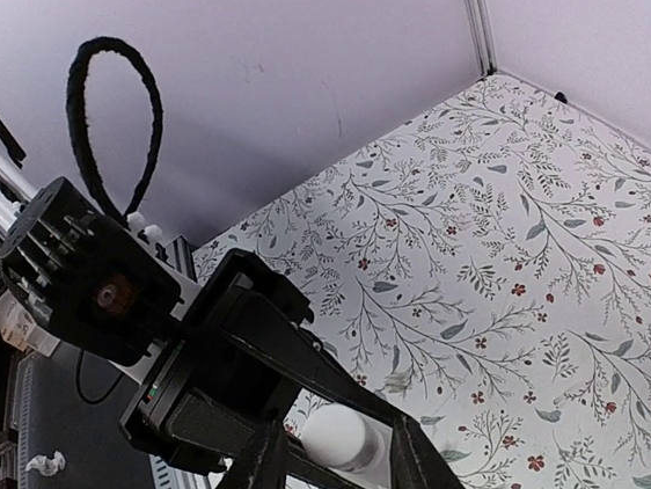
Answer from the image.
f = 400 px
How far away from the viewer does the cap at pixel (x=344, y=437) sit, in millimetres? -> Depth: 98 millimetres.
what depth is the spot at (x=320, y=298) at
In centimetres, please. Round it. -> It's roughly 53 centimetres from the lens.
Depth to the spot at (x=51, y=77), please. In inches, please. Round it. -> Looks like 19 inches.
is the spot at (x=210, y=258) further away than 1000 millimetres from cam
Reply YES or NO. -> NO
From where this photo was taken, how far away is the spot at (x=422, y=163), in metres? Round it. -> I'd estimate 0.61 metres.
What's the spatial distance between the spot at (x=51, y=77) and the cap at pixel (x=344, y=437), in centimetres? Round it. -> About 65 centimetres, straight-line.
